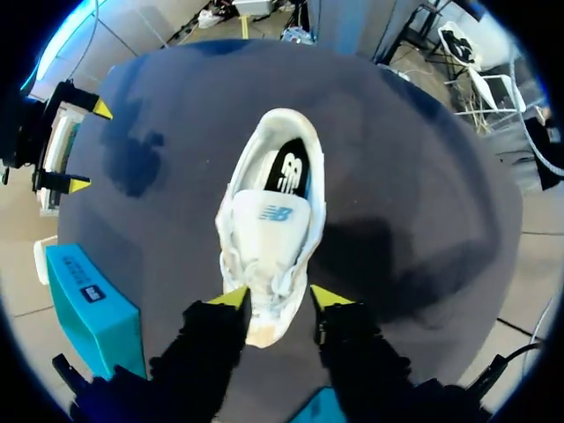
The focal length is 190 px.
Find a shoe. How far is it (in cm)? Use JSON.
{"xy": [270, 215], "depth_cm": 15.3}
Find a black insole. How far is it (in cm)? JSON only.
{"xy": [288, 174], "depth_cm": 21.4}
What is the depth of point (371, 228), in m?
0.248
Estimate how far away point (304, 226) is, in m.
0.159
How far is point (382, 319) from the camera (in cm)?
24.0
